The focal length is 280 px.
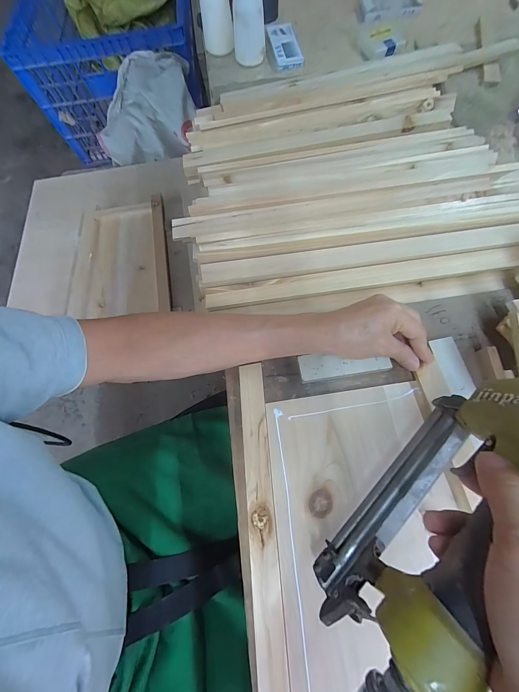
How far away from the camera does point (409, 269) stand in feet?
1.152

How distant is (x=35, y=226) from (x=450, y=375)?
3.304 ft

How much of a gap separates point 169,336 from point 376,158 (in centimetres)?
42.0

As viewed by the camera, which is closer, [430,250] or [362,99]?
[430,250]

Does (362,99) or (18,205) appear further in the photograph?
(18,205)

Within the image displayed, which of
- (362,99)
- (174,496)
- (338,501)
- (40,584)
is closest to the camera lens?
(40,584)

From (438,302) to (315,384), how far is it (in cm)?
19.6

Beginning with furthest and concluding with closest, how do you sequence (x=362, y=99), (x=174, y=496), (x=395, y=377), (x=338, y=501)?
(x=362, y=99)
(x=174, y=496)
(x=395, y=377)
(x=338, y=501)

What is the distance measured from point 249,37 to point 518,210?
0.573 m

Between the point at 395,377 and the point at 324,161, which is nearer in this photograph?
the point at 395,377

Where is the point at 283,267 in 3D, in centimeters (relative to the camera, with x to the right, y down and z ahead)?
(3.3, -10.3, 35.8)

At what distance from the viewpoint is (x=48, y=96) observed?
103.5 centimetres

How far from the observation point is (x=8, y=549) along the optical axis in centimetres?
18.9

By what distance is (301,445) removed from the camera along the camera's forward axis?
1.033 ft

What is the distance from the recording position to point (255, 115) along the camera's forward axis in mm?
453

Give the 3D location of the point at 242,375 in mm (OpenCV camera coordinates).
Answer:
(-19, 34, 341)

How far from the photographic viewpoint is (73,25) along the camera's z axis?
51.93 inches

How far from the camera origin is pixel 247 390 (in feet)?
1.107

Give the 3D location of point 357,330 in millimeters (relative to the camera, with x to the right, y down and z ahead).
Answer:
(102, -17, 289)

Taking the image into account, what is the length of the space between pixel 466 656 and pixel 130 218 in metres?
0.901

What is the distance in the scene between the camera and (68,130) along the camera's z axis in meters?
1.160

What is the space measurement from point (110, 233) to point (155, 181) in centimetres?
22.3

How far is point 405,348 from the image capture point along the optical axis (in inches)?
12.16
